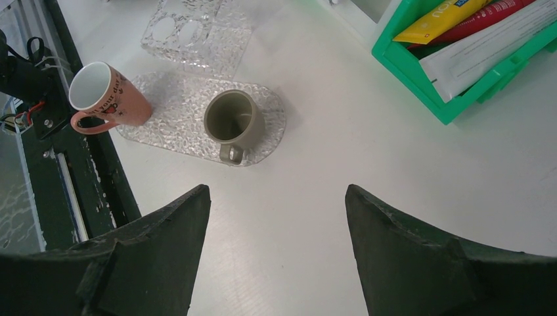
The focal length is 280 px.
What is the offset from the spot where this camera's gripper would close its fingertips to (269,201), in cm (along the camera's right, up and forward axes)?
(-1.2, -3.6, 19.7)

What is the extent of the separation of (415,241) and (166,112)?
1.375ft

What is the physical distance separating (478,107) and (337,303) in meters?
0.26

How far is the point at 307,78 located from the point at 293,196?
159 mm

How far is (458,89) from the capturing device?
27.3cm

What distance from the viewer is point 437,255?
2.53 inches

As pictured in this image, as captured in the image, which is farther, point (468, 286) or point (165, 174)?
point (165, 174)

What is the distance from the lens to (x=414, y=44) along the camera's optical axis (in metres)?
0.32

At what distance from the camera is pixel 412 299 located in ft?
0.25

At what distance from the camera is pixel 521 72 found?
30.8 centimetres

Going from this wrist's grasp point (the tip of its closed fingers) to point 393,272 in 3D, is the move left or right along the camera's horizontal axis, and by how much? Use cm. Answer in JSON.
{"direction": "right", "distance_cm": 3.7}

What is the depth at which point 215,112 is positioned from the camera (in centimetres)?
34.7

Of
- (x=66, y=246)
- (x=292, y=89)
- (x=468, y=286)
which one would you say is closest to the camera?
(x=468, y=286)

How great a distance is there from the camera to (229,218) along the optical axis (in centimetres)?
35.5

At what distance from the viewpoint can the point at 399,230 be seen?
0.285 feet

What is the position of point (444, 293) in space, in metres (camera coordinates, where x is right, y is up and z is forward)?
(0.036, -0.030, 0.062)

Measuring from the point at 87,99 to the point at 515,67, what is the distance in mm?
477

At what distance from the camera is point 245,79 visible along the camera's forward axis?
40.6cm

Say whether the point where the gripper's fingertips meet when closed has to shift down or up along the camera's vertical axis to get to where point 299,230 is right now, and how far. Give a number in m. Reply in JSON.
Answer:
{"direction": "down", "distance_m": 0.066}

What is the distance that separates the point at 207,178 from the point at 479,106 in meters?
0.34

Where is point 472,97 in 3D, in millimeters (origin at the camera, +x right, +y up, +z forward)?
(179, 56, 262)

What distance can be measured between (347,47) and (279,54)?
9.5cm

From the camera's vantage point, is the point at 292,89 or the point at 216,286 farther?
the point at 292,89

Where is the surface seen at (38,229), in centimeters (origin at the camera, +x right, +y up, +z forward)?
(-37.3, -11.0, 43.2)

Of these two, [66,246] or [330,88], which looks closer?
[330,88]

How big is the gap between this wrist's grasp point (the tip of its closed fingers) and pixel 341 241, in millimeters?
191

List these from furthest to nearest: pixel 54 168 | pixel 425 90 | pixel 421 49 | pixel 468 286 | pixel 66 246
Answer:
pixel 54 168
pixel 66 246
pixel 421 49
pixel 425 90
pixel 468 286
